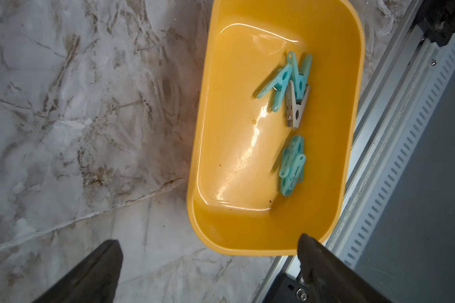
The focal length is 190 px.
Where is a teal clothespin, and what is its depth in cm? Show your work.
Position in the image: (293, 159)
Endpoints: (287, 195), (297, 135)
Size in the image = sqrt((297 - 287)**2 + (195 - 135)**2) = 61 px
Actual size ~ 7.4 cm
Depth = focal length * actual size / size in the image = 190 * 7.4 / 61 = 23.0 cm
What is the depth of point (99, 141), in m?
0.202
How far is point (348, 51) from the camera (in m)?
0.206
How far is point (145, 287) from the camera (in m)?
0.221
